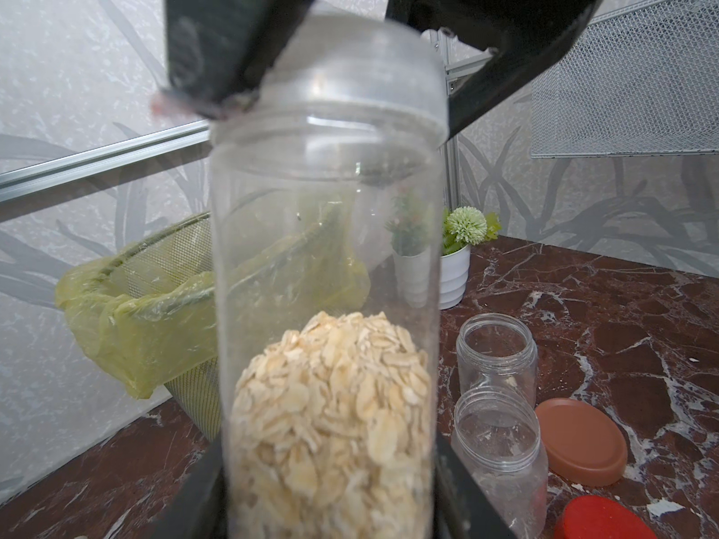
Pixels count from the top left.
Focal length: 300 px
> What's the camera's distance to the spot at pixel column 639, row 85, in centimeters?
roughly 50.9 cm
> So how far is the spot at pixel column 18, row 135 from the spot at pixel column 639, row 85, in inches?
roughly 36.1 in
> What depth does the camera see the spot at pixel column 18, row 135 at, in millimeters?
roughly 375 mm
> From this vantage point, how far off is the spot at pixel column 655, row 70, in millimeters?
roughly 490 mm
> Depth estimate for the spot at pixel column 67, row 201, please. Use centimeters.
roughly 41.9 cm
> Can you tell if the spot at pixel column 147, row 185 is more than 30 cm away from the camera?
yes
